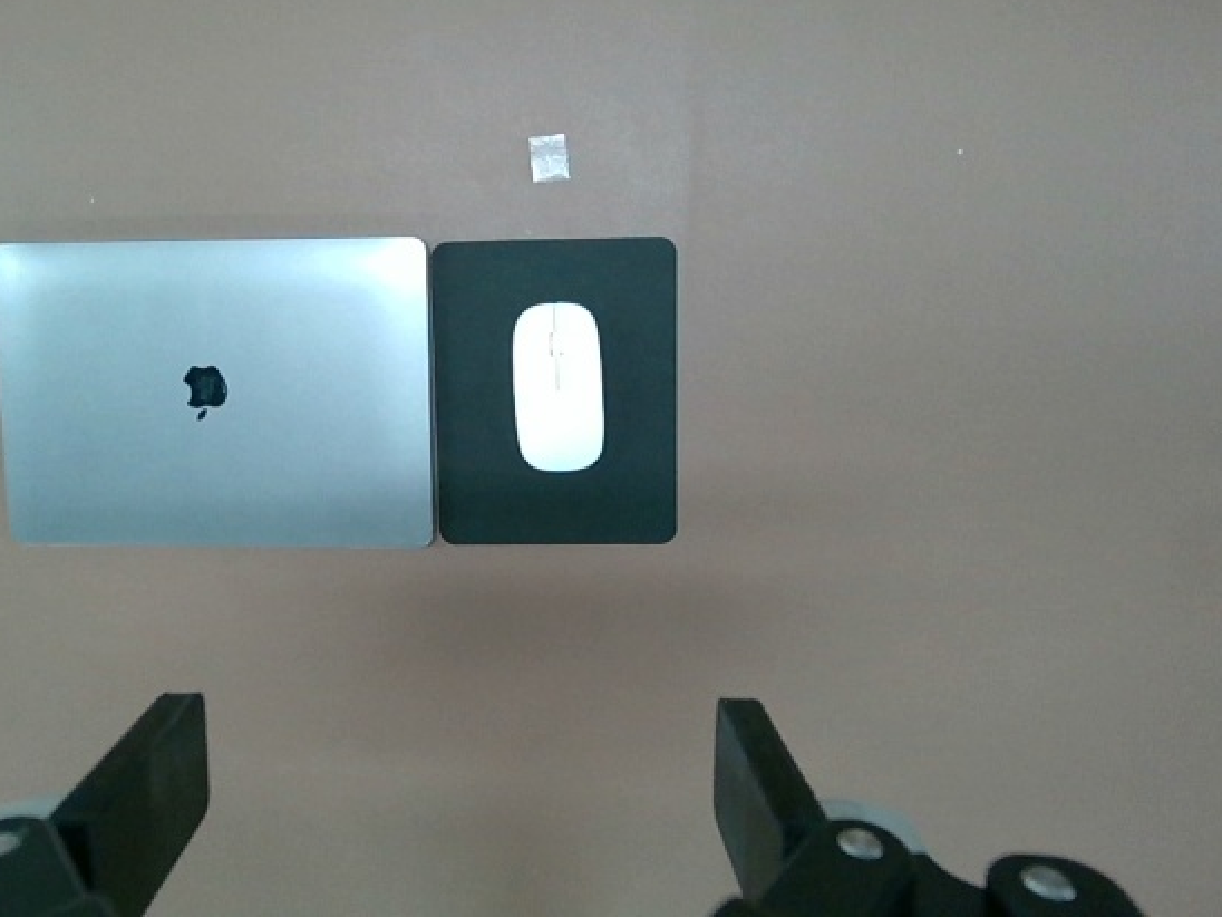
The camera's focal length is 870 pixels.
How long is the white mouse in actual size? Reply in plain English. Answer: Roughly 0.113 m.
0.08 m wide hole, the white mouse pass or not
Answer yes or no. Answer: Yes
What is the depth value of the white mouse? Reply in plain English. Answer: 0.578 m or so.
